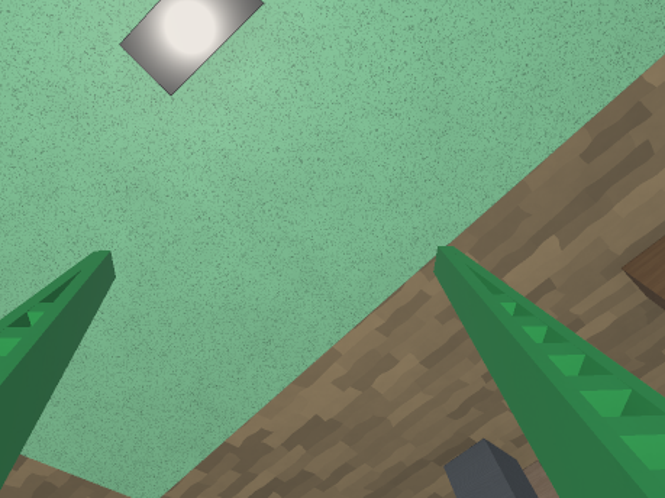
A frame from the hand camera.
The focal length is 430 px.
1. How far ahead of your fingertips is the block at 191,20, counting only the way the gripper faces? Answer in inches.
It's 10 in.
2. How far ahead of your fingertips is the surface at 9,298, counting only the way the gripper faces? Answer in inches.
It's 11 in.
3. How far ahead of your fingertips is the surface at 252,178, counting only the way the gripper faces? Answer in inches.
It's 11 in.
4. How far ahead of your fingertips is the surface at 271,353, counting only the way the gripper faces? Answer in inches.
It's 11 in.
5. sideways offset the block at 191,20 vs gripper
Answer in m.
I'd say 0.06 m left.
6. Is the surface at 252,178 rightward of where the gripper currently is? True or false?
False
